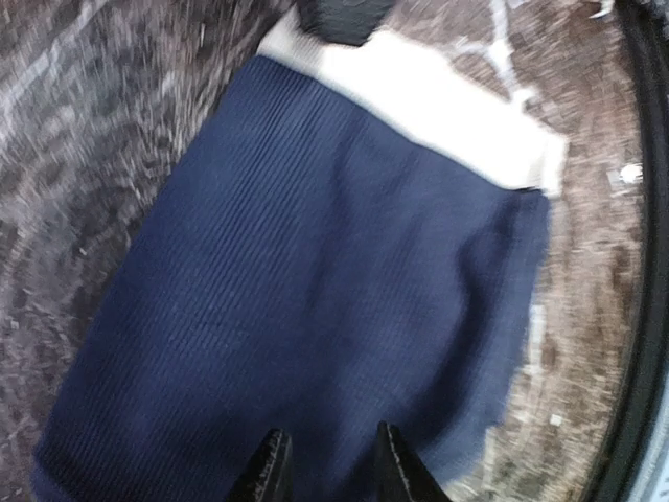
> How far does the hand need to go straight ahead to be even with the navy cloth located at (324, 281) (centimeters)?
Approx. 4.5 centimeters
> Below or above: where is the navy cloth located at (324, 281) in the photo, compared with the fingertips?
Above
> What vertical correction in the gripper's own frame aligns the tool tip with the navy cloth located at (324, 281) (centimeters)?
Up: 2.8 centimeters
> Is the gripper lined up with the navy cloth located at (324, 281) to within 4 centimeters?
Yes
